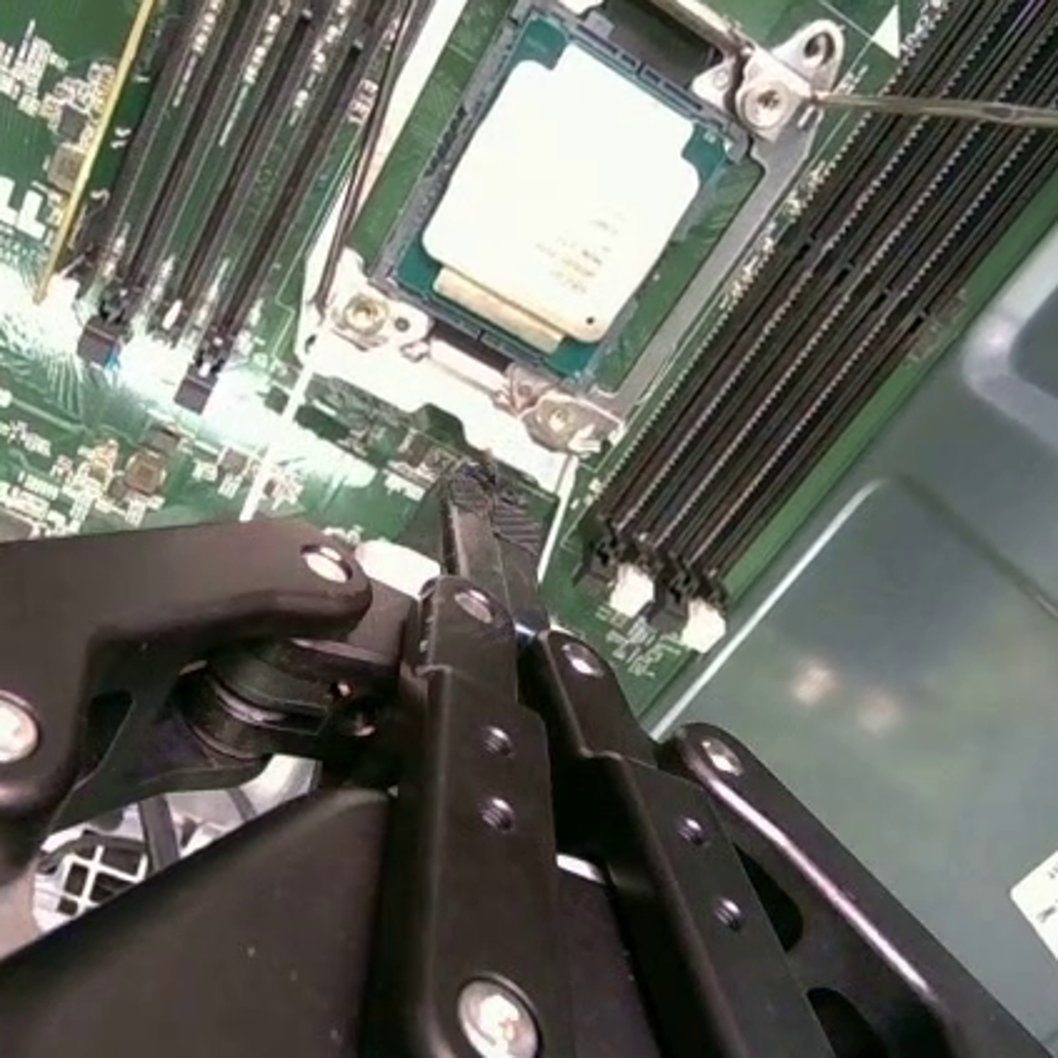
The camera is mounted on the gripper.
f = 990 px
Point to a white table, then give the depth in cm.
I don't see a white table.
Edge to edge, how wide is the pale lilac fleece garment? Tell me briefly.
I can't tell, because I don't see any pale lilac fleece garment.
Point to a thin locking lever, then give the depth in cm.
(974, 113), 14.2 cm
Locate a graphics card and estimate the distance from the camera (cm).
There isn't a graphics card in this view.
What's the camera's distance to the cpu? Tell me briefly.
Roughly 18.8 cm.
